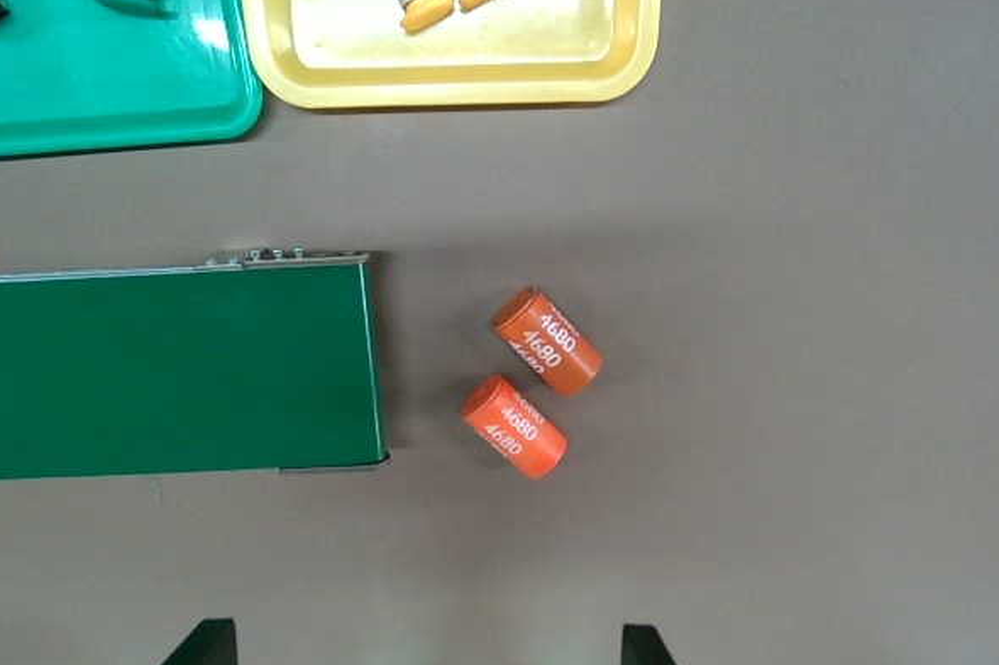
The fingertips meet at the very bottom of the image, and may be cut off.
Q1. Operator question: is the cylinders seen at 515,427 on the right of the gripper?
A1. yes

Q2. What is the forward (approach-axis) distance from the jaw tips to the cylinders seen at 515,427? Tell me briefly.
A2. 0.36m.

